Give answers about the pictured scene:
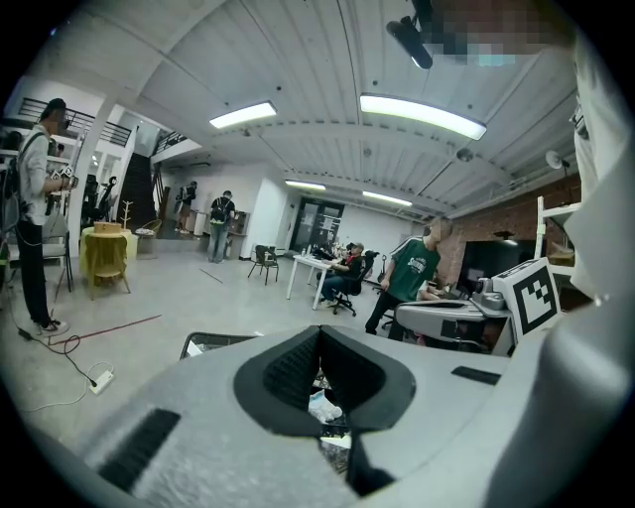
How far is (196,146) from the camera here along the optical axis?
2825mm

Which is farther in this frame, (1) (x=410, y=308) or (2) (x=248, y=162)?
(2) (x=248, y=162)

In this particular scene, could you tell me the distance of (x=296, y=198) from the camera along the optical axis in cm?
519.2

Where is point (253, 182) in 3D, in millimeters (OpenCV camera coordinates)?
(-1868, -2054, 3893)

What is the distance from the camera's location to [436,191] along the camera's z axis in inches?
114.35

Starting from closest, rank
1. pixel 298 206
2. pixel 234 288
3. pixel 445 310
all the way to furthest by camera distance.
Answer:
1. pixel 445 310
2. pixel 234 288
3. pixel 298 206

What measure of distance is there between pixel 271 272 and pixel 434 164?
4.221 m

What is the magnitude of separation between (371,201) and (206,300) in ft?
15.293

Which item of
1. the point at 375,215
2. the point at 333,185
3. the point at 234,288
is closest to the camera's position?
the point at 234,288

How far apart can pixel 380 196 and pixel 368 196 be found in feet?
2.756

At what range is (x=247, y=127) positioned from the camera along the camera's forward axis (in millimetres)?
2305

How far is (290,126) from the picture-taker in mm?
2112

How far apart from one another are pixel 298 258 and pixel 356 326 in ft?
4.780

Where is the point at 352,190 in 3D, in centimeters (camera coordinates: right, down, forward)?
(105.9, -190.9, 434.2)

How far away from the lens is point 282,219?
521.0 centimetres

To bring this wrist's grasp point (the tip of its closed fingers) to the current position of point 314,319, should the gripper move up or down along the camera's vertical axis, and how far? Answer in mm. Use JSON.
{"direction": "down", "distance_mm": 941}

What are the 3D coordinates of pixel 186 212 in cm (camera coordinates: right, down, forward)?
(-415.7, -126.7, 372.6)

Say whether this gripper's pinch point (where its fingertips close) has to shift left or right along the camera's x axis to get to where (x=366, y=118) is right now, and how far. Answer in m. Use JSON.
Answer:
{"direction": "right", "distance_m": 0.675}

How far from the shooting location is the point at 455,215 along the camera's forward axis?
2733mm

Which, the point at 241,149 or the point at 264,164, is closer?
the point at 241,149

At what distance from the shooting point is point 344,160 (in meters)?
2.985

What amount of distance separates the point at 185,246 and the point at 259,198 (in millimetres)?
2410

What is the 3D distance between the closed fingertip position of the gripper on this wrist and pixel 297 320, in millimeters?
2086

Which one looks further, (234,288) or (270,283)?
(270,283)

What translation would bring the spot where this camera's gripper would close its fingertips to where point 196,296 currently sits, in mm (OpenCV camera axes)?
(-1706, 553, 1610)

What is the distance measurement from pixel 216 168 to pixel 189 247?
9.559 feet

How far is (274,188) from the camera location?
4.412 m
